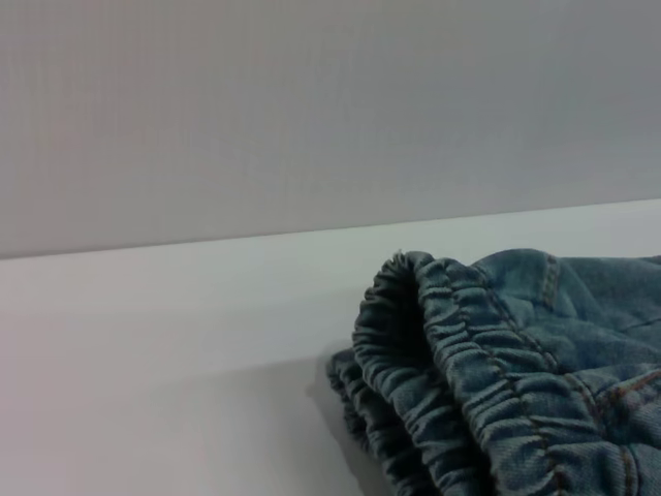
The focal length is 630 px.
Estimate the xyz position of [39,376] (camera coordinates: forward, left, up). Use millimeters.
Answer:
(280, 124, -55)

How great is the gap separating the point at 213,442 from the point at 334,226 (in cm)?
16.5

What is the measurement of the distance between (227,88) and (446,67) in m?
0.12

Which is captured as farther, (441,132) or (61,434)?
(441,132)

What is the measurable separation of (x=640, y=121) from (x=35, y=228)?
40.4 centimetres

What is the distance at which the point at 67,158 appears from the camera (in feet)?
0.96

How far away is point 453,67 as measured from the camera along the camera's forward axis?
35.1cm

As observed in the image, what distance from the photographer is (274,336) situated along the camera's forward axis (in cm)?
33.3

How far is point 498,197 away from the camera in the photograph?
17.37 inches

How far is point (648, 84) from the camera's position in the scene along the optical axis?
1.420 feet

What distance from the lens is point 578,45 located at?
382 millimetres

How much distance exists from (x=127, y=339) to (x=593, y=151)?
0.34 metres

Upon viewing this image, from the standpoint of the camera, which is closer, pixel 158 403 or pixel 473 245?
pixel 158 403

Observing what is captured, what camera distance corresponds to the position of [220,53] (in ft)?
0.95

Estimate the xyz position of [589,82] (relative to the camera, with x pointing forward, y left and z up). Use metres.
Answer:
(0.405, -0.170, 0.108)

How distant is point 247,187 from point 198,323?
0.256 ft

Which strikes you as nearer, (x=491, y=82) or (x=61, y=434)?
(x=61, y=434)

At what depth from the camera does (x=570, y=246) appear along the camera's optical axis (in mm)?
463

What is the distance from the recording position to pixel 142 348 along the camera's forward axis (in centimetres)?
30.7

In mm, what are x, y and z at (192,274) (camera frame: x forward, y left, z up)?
(353, 73, -13)

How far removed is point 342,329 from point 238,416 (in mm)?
85
